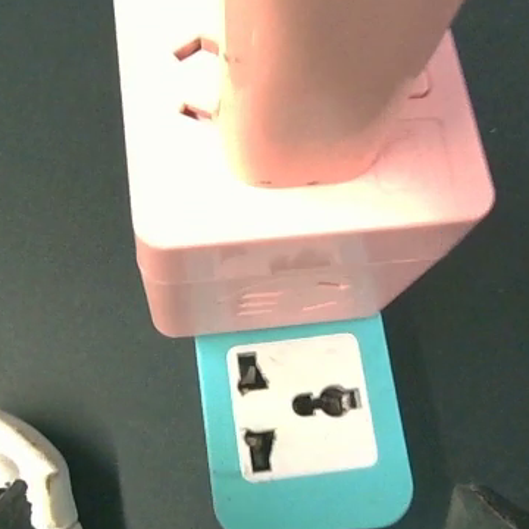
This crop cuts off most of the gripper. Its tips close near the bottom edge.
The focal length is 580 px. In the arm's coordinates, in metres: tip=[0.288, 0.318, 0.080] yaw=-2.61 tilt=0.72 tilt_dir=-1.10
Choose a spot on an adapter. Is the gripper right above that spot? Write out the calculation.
Adapter: pixel (304, 429)
Spot straight below the gripper: (231, 505)
Error right in the image: about 0.017 m
Error up in the image: about 0.018 m
Image right, in the arm's axes = (cos(yaw), sin(yaw)) = (cos(-2.61), sin(-2.61)) = (-0.862, -0.507)
Image up, in the arm's axes = (-sin(yaw), cos(yaw)) = (0.507, -0.862)
Move = error right * image right + error up * image up = 0.017 * (-0.862, -0.507) + 0.018 * (0.507, -0.862) = (-0.006, -0.024) m
Target = tip + move = (0.288, 0.318) + (-0.006, -0.024) = (0.282, 0.294) m
Distance to move = sqrt((-0.006)^2 + (-0.024)^2) = 0.025 m
Lined up (within 0.02 m)? 0.025 >= 0.02, so no
